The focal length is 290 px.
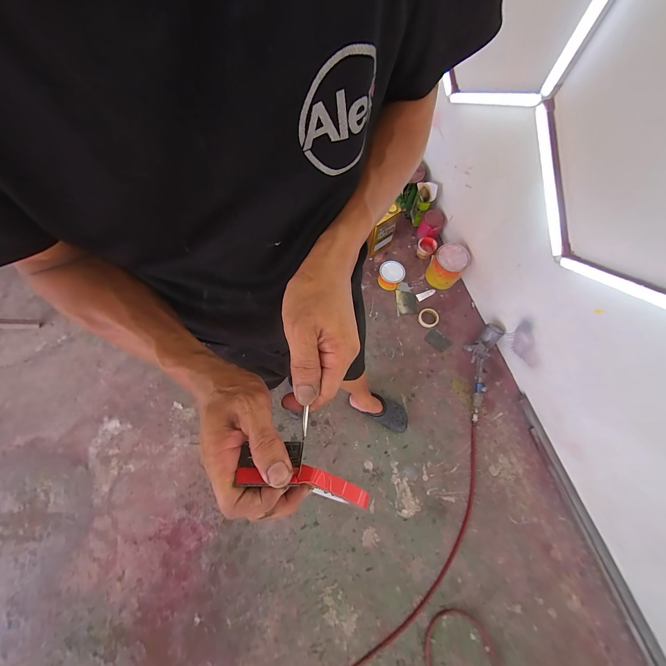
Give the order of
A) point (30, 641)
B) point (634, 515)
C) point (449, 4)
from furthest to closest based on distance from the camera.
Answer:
1. point (30, 641)
2. point (634, 515)
3. point (449, 4)

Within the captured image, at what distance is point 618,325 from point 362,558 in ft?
3.832

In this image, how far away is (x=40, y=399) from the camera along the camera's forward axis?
1.297 meters

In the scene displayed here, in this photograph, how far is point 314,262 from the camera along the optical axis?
0.244 meters

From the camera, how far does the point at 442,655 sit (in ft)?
3.335

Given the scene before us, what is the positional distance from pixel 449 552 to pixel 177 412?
4.083ft

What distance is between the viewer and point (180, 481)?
116.6 cm

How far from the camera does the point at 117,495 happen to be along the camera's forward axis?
116.3 cm

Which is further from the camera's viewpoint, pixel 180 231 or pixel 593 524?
pixel 593 524

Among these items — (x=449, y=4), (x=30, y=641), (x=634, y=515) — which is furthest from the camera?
(x=30, y=641)

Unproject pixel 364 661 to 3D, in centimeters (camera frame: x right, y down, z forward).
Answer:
(11.1, 115.1, 100.8)

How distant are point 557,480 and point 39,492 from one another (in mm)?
2138

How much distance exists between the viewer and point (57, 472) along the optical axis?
3.854ft

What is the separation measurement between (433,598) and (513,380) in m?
0.928

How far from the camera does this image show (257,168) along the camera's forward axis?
0.696 feet

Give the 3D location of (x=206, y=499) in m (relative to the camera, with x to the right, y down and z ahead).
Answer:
(-0.510, 0.671, 1.159)

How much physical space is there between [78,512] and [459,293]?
1.969 metres

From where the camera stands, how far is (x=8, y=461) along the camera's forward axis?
1.215 meters

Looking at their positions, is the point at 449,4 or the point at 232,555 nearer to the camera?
the point at 449,4

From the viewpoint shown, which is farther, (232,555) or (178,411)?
(178,411)

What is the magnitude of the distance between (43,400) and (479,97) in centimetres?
224.1

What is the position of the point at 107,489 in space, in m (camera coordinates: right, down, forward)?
(-0.916, 0.636, 1.169)

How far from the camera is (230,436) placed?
0.767 ft
